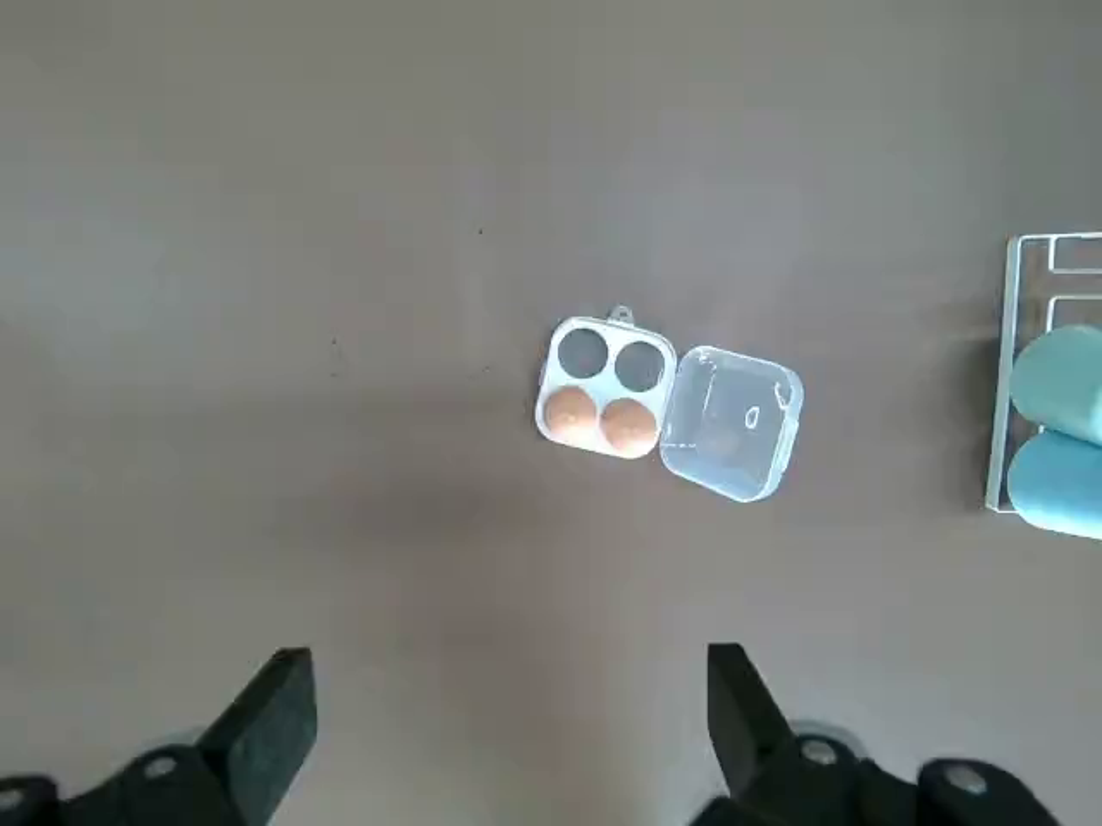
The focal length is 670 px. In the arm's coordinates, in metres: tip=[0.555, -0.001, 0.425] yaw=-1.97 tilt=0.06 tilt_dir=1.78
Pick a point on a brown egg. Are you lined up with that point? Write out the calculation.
Brown egg: at (629, 425)
Where the gripper would land: (565, 415)
Gap right in the picture ≈ 0.049 m
Gap up in the picture ≈ -0.009 m
Picture right, in the arm's axes = (cos(yaw), sin(yaw)) = (cos(-1.97), sin(-1.97)) = (-0.389, -0.921)
Picture up, in the arm's axes = (-sin(yaw), cos(yaw)) = (0.921, -0.389)
Move = gap right * picture right + gap up * picture up = 0.049 * (-0.389, -0.921) + (-0.009) * (0.921, -0.389) = (-0.027, -0.042) m
New position = tip + move = (0.555, -0.001) + (-0.027, -0.042) = (0.528, -0.043) m
Distance to move = sqrt((-0.027)^2 + (-0.042)^2) = 0.050 m
Lined up (within 0.02 m)? 0.050 >= 0.02, so no
